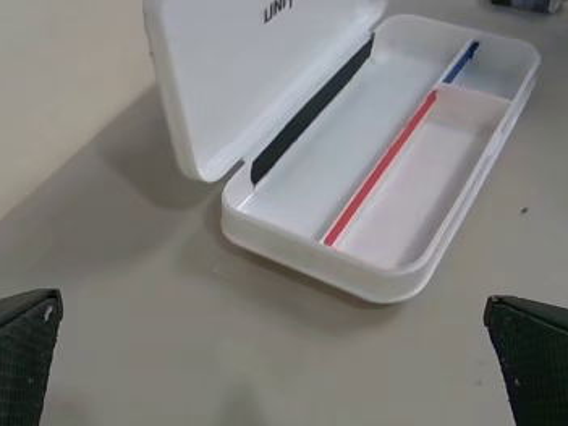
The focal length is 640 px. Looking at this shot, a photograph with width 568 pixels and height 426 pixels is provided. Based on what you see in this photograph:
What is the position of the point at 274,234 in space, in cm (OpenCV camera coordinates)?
(-0.4, 0.8, 25.1)

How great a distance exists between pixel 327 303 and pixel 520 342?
162mm

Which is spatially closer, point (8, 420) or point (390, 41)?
point (8, 420)

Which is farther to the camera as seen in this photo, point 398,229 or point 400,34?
point 400,34

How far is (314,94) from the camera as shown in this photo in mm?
327

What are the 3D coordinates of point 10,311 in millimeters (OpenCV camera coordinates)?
(-37, 13, 83)

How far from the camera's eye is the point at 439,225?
27.7 centimetres

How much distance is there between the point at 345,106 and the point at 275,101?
4.6 centimetres

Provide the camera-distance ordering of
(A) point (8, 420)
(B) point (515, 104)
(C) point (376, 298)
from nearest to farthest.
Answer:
(A) point (8, 420) → (C) point (376, 298) → (B) point (515, 104)

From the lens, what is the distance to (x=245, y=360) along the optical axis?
0.769 ft

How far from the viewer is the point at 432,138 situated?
12.55 inches

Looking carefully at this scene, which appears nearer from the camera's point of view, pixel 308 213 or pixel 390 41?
pixel 308 213

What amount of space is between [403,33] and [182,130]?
0.189 metres

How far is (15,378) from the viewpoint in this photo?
0.079 meters

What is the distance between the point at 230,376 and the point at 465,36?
24.1 centimetres

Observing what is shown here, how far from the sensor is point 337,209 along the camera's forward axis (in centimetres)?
28.0

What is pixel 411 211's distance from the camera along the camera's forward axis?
0.283 metres

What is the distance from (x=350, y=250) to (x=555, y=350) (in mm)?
177

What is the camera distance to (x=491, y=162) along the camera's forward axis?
0.307 metres

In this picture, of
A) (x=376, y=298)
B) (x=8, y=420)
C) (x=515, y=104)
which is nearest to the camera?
(x=8, y=420)

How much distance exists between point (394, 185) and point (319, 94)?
6.9 centimetres

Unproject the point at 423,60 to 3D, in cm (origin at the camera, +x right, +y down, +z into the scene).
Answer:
(7.8, -8.5, 37.7)

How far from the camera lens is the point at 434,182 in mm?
298
